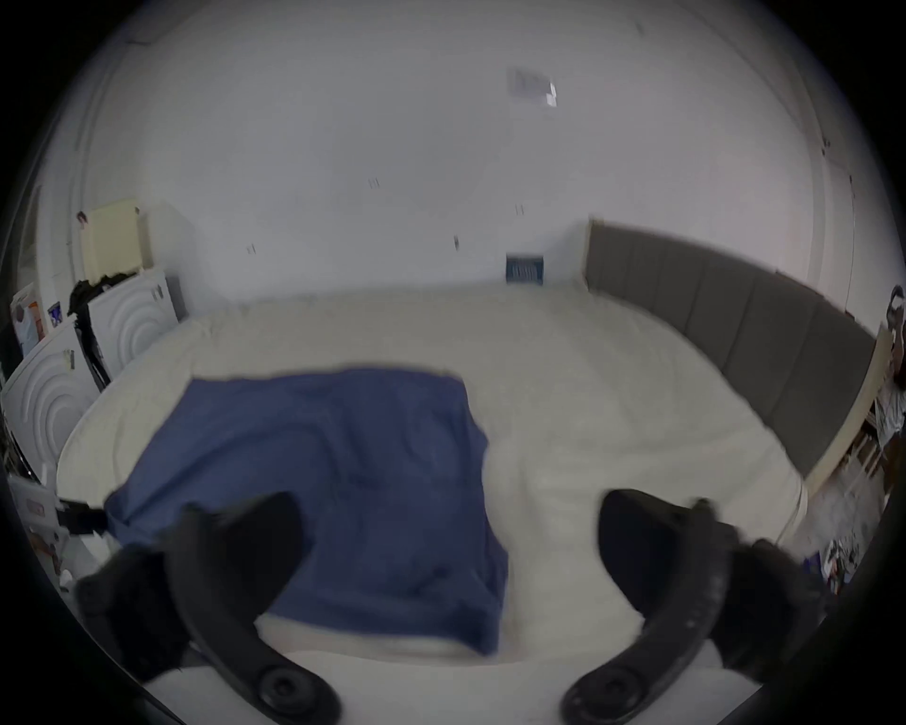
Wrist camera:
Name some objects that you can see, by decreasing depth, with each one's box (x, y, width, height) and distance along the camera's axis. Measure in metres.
1. dark blue wall box: [505, 255, 39, 30], 1.151 m
2. blue cloth: [105, 369, 402, 285], 0.320 m

